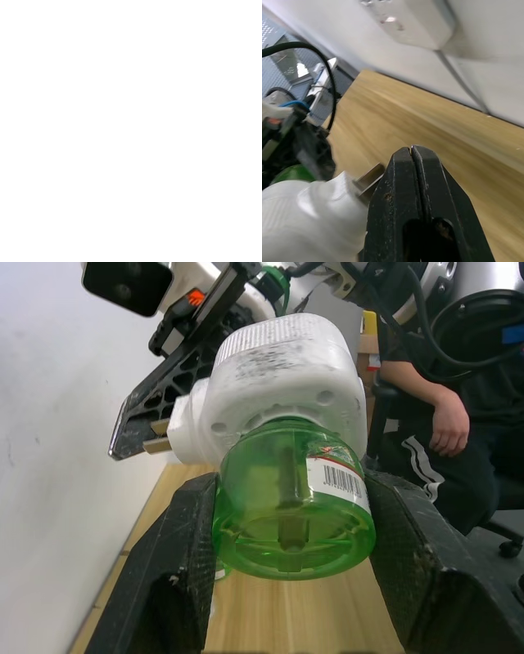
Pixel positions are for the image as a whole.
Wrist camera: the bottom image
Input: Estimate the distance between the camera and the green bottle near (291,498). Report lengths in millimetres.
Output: 68
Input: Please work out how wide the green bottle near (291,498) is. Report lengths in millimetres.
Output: 37
